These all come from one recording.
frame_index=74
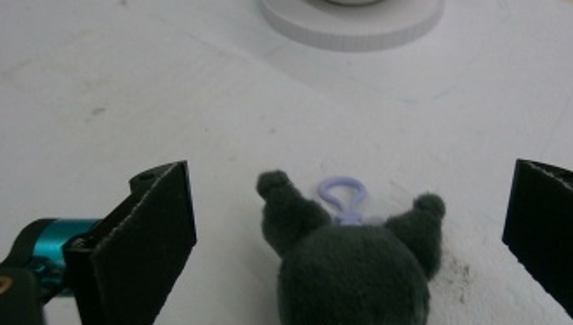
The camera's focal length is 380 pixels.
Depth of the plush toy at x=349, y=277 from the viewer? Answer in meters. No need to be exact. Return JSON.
{"result_m": 0.14}

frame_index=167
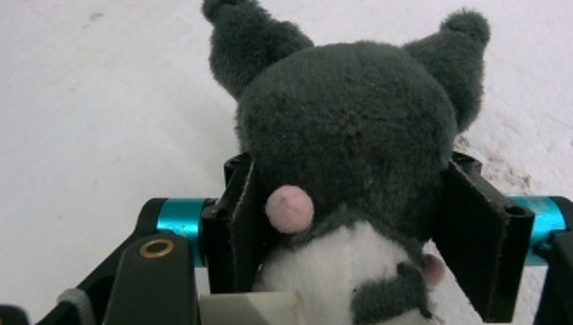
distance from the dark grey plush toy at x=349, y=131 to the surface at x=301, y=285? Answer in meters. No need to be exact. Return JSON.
{"result_m": 0.03}

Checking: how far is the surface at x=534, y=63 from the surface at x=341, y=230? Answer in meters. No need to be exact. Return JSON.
{"result_m": 0.16}

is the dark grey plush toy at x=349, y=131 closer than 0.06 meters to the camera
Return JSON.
{"result": false}

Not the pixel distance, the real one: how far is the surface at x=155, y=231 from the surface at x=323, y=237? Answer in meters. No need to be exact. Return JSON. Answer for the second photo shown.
{"result_m": 0.04}

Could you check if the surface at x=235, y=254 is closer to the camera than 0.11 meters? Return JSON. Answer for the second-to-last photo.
{"result": false}

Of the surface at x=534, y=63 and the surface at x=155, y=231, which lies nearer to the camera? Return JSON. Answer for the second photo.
{"result": "surface at x=155, y=231"}

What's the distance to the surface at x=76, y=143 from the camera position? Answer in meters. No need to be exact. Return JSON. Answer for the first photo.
{"result_m": 0.25}

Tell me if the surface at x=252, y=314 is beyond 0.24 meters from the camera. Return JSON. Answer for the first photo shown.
{"result": false}

